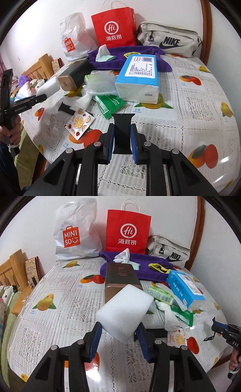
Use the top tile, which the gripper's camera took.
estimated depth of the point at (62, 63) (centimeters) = 79.1
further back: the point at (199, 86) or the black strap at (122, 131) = point at (199, 86)
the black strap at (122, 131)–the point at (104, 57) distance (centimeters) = 37.5
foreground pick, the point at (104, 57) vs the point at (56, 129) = point at (56, 129)
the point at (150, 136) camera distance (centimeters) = 15.5
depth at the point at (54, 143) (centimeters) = 16.2
